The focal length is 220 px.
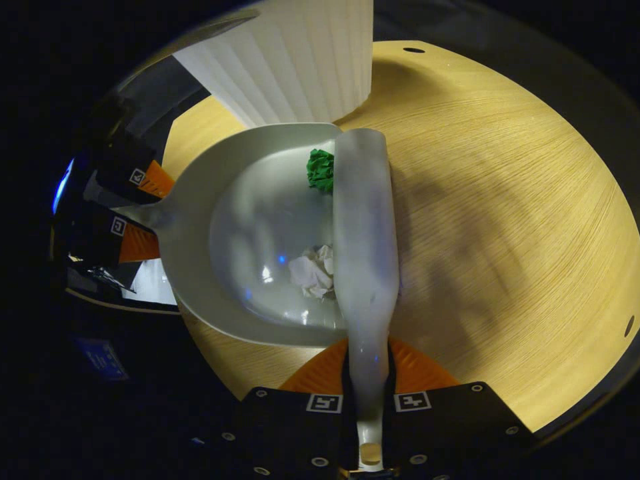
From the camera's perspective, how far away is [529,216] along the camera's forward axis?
0.437 feet

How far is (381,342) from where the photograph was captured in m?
0.100

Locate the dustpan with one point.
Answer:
[246,246]

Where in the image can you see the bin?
(293, 60)

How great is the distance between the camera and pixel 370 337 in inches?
3.98

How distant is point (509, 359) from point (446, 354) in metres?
0.082

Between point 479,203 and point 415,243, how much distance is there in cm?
7.8

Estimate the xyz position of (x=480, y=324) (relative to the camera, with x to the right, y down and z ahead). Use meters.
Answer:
(0.141, 0.088, 0.137)

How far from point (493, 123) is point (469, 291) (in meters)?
0.235

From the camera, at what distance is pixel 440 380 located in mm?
70

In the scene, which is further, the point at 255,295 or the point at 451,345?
the point at 255,295

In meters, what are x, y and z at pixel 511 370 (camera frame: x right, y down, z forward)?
(0.192, 0.161, 0.112)

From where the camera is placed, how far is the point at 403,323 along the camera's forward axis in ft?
0.534

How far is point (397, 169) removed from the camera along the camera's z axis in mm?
187

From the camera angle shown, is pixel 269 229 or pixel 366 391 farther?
pixel 269 229

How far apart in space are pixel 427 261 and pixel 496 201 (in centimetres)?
10.0

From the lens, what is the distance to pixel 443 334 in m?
0.150

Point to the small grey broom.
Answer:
(365, 227)

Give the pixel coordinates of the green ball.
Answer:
(321, 169)

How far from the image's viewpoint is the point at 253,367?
19.6 centimetres

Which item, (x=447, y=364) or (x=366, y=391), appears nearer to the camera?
(x=366, y=391)
